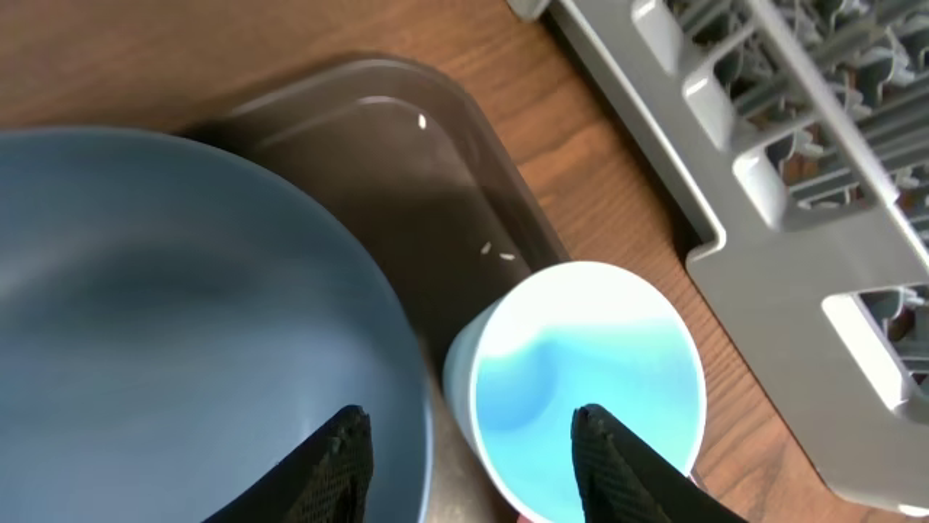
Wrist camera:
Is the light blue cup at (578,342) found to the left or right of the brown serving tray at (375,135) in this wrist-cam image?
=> right
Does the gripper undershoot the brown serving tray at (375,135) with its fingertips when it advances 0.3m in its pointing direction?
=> no
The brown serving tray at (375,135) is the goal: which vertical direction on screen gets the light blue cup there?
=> up
